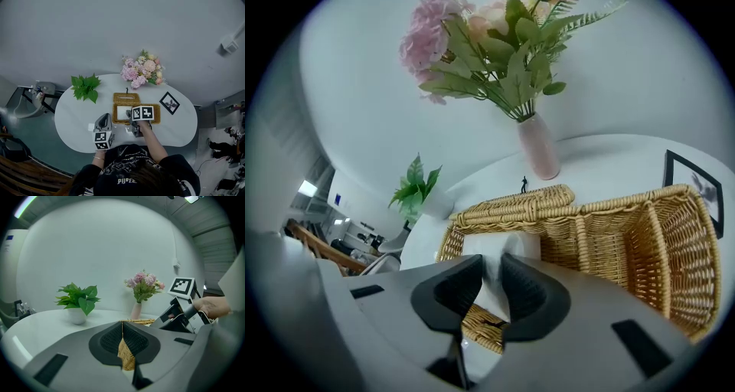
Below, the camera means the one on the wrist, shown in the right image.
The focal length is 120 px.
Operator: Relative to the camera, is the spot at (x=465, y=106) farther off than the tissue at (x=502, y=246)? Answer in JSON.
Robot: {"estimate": true}
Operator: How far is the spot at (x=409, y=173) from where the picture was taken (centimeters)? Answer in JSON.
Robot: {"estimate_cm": 27.1}
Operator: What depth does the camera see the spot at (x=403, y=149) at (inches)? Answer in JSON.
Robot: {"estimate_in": 16.8}
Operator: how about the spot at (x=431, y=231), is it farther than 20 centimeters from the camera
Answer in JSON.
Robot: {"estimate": true}
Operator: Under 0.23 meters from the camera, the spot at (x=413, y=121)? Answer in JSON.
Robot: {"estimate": false}
